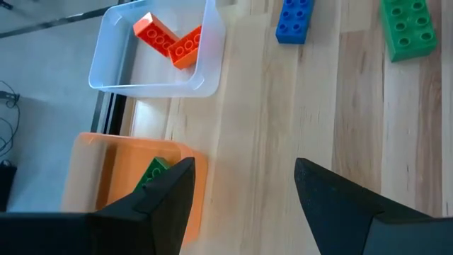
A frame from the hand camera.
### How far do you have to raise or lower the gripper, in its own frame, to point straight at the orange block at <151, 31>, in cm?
Up: 7.5 centimetres

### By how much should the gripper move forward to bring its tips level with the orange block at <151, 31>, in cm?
23.9 centimetres

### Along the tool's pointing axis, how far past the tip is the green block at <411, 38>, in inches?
5.0 inches

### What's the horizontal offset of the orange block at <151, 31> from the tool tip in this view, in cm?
Left: 11.5 centimetres

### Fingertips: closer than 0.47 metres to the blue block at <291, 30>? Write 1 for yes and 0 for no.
1

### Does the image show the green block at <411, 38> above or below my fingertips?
Above

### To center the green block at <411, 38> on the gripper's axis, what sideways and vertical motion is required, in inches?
Right: 6.1 inches and up: 2.5 inches

